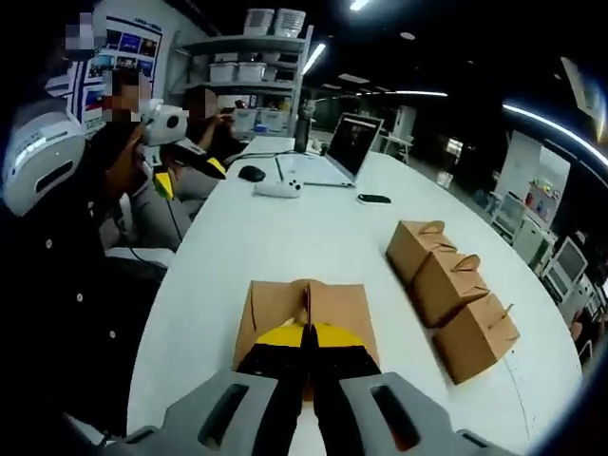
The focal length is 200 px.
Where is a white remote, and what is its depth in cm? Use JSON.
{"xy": [290, 189], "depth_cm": 52.1}
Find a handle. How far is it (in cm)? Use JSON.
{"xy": [469, 263], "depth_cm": 23.3}
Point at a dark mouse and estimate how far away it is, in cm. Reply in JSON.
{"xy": [250, 173], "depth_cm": 60.1}
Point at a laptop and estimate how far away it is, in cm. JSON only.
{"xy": [334, 170], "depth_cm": 78.3}
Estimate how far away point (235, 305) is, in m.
0.246
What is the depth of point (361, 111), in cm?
535.6
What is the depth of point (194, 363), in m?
0.163
